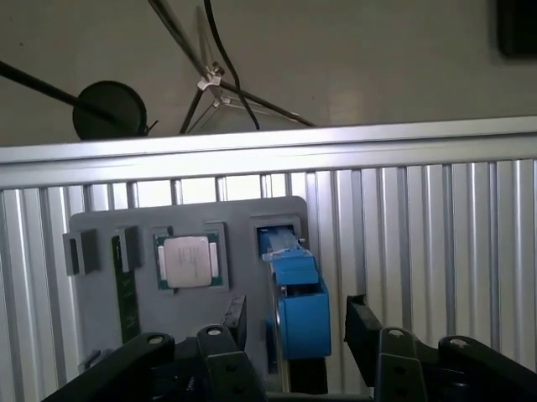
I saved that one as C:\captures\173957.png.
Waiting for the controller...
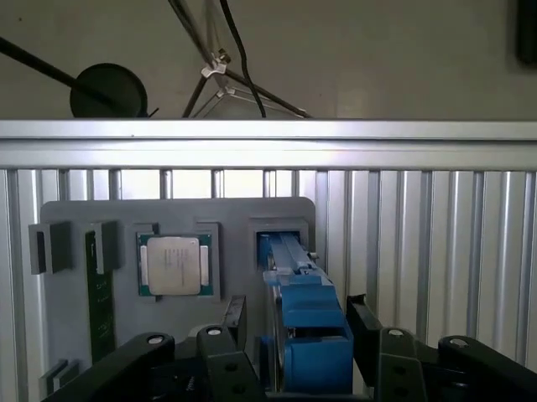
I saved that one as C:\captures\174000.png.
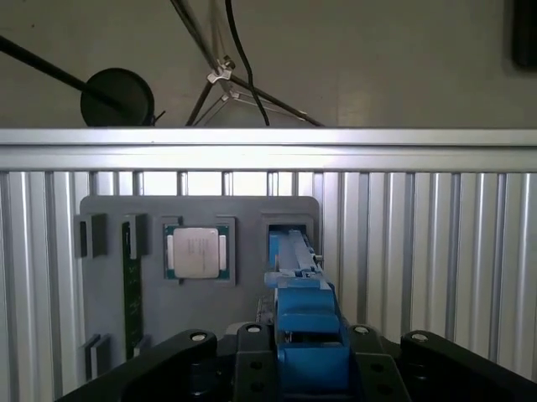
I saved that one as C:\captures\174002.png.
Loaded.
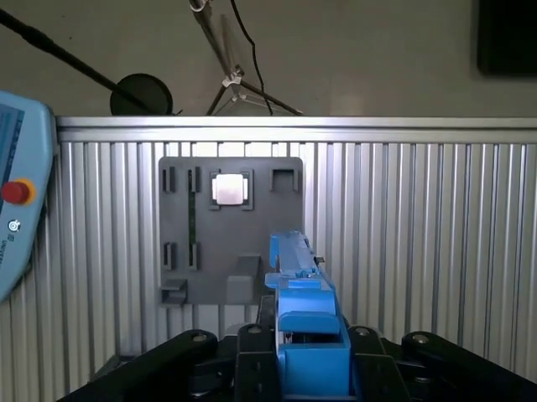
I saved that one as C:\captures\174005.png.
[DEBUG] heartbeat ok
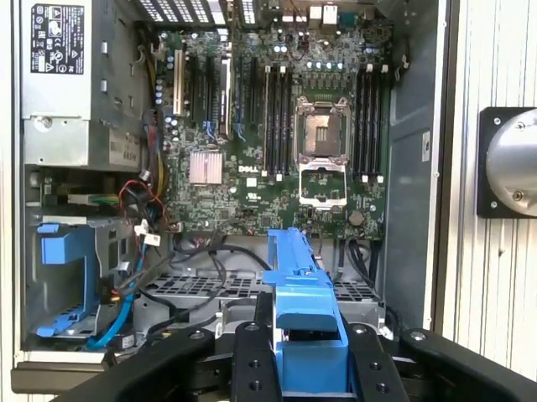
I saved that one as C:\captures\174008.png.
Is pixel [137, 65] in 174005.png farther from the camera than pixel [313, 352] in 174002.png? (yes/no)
Yes
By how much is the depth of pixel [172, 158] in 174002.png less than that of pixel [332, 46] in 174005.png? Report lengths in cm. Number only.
97.7
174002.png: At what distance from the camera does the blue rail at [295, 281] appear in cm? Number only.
12.1
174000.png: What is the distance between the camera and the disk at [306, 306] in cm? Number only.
9.1
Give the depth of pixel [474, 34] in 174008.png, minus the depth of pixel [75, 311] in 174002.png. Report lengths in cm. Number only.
17.0
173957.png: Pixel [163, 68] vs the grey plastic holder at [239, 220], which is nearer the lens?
grey plastic holder at [239, 220]
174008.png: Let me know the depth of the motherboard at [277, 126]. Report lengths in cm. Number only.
45.1
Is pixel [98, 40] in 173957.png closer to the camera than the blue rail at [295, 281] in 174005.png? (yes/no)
No
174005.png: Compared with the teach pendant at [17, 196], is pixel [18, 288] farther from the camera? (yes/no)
Yes
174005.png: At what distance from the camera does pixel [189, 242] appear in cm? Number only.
46.8
